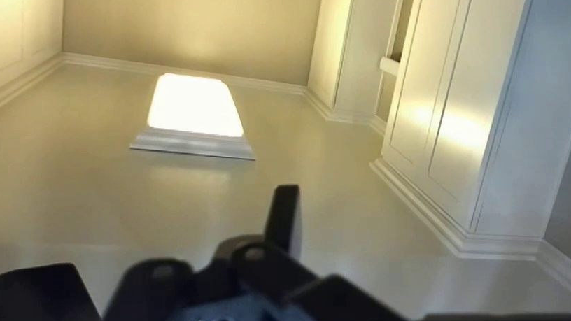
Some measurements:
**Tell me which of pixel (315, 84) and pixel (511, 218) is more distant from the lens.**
pixel (315, 84)

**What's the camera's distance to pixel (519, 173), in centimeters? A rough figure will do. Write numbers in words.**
one hundred seventy-two centimetres

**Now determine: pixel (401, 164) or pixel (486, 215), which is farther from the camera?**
pixel (401, 164)

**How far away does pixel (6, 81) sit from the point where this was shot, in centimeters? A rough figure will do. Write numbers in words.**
two hundred eighty centimetres

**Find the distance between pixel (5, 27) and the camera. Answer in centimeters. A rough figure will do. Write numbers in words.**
two hundred seventy-seven centimetres

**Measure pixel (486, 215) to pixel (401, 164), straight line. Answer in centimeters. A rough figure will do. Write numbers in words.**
sixty-seven centimetres

